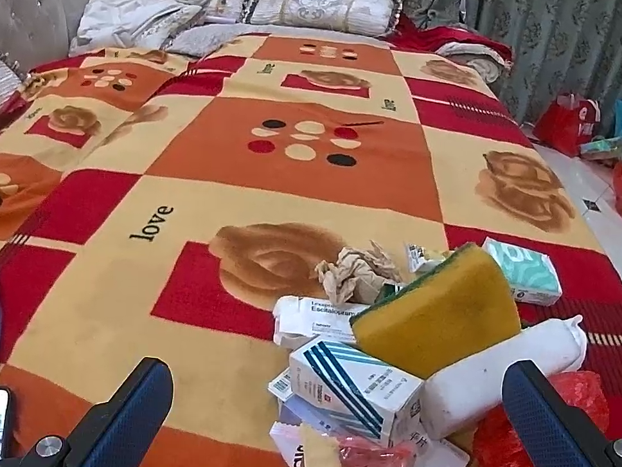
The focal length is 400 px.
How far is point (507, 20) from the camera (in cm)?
172.9
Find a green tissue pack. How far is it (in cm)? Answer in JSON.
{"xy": [526, 270], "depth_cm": 31.9}
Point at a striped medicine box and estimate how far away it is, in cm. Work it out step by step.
Location: (356, 385)
Opposite edges: (346, 426), (377, 359)
Size in pixels = sqrt((377 - 346)^2 + (426 - 359)^2) = 74 px
True size: about 3.9 cm
Depth = focal length * true size / size in pixels = 400 * 3.9 / 74 = 21.1 cm
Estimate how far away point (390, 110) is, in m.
0.622
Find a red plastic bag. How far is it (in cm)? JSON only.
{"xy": [511, 453], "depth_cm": 17.0}
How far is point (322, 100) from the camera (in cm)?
61.7
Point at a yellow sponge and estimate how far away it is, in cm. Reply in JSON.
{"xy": [439, 312], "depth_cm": 22.1}
